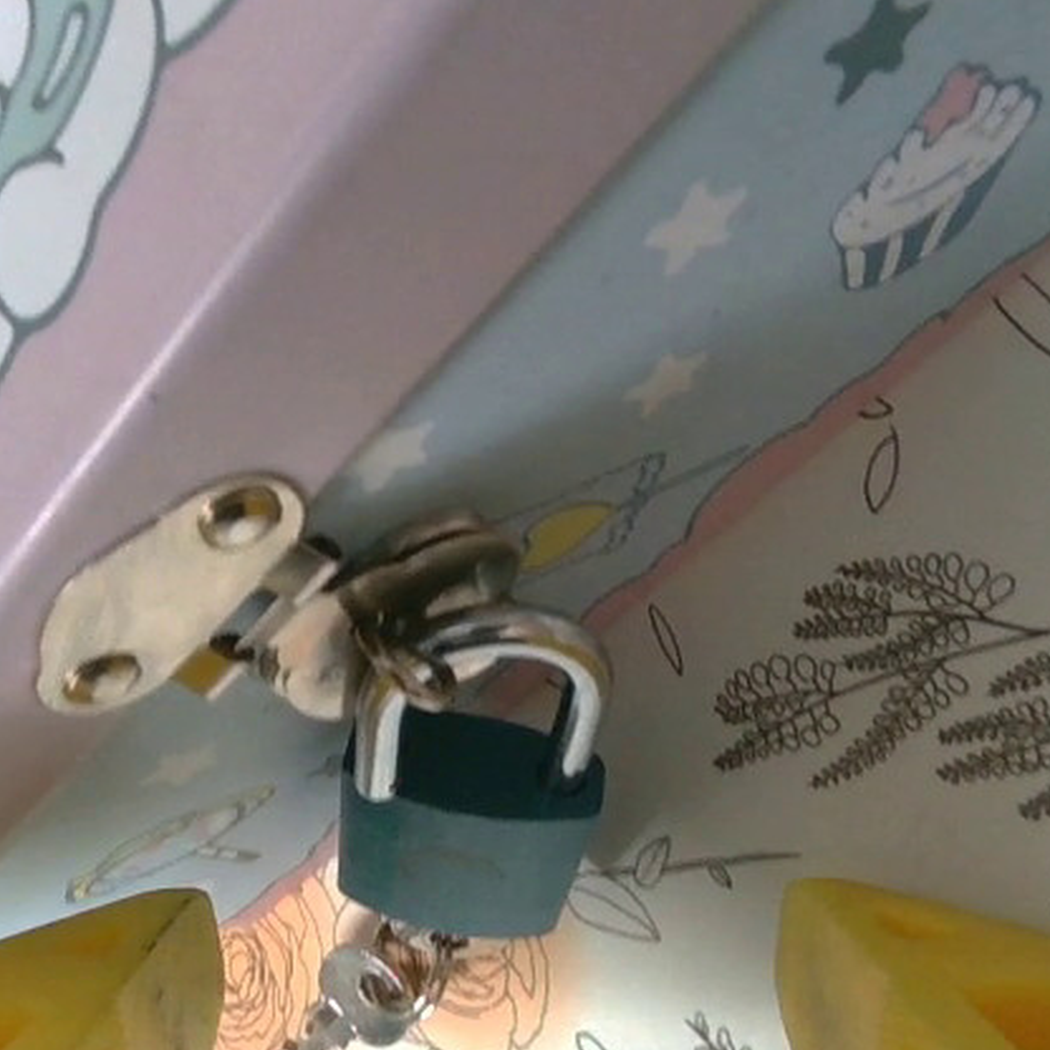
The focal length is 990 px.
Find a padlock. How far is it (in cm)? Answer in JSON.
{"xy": [470, 814], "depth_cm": 8.5}
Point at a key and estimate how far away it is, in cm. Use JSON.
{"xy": [364, 1003], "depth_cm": 12.1}
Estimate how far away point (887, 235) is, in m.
0.072
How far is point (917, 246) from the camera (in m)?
0.076
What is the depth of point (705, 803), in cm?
10.5
